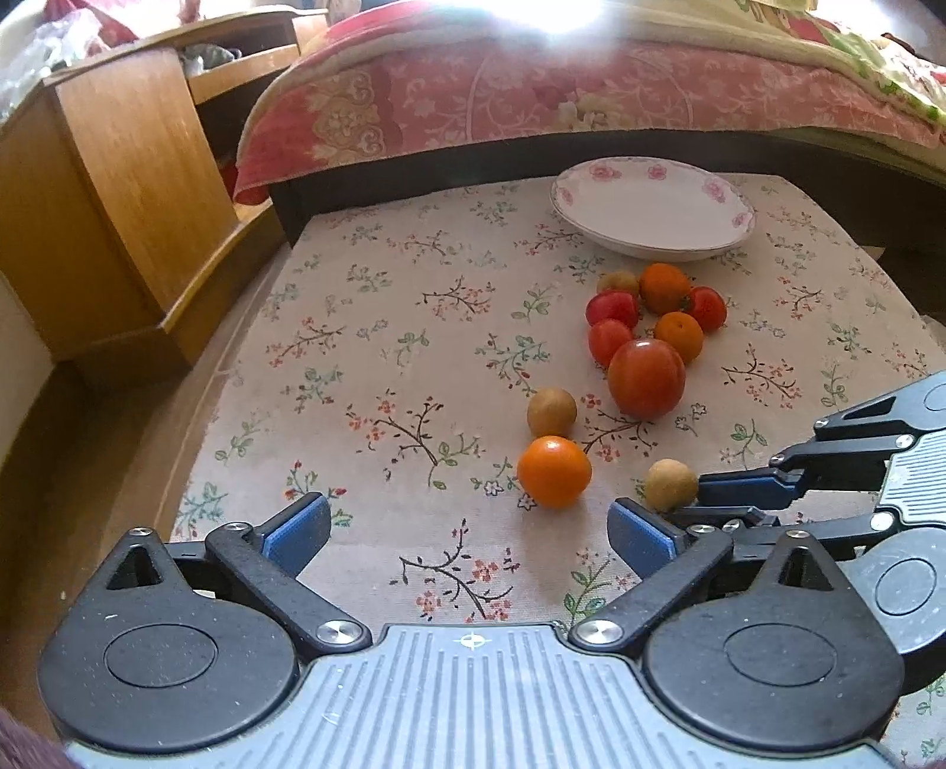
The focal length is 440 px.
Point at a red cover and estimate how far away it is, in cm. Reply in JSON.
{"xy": [533, 89], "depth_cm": 37.1}
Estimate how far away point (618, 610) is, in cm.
6.3
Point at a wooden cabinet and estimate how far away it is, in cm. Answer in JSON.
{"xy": [119, 190], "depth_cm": 48.8}
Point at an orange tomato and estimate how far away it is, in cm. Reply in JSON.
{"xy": [554, 472], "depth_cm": 19.0}
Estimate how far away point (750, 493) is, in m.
0.16
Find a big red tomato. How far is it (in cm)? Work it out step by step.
Pixel: (646, 379)
Edges: (646, 339), (646, 422)
Size in pixels = 422 - 339 = 83 px
Real size ~ 4.3 cm
Distance from the camera = focal length * real size / size in pixels = 440 * 4.3 / 83 = 22.8 cm
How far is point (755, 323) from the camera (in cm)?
26.3
